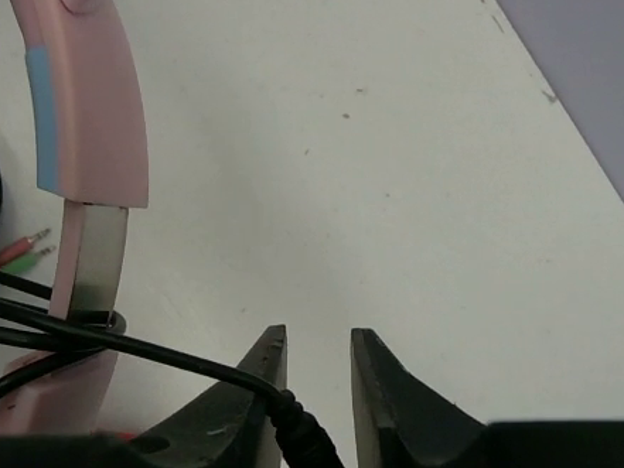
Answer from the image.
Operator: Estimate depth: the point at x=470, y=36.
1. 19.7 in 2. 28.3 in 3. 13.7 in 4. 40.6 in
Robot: 1.
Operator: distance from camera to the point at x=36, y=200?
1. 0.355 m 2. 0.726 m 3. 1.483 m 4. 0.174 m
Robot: 1.
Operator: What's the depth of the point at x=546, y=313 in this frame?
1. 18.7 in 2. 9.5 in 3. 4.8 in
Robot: 1.
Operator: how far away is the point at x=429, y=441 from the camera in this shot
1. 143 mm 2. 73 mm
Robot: 2.
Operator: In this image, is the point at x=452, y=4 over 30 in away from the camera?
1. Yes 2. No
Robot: 2.
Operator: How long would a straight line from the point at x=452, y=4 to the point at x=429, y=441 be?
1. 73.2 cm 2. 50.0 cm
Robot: 2.
